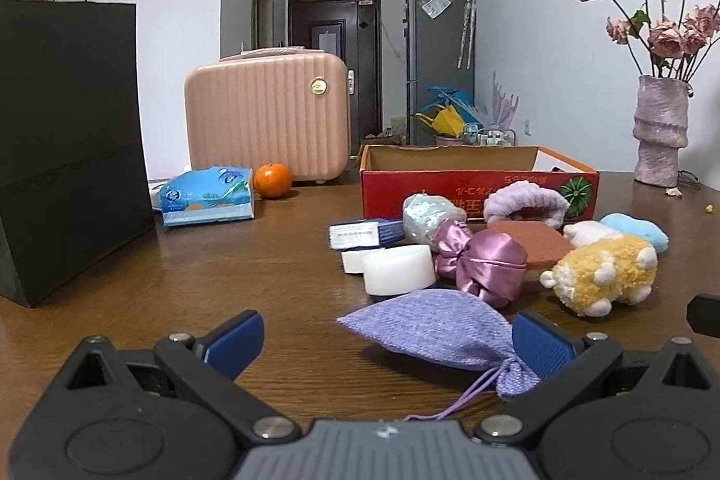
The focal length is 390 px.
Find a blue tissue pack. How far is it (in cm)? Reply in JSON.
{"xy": [213, 195], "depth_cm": 49.1}
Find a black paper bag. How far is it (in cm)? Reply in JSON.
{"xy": [59, 159], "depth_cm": 31.0}
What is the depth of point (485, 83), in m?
2.783
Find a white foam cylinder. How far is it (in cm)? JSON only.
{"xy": [398, 270], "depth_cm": 30.6}
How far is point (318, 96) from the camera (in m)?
0.640
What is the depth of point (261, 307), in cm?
31.1
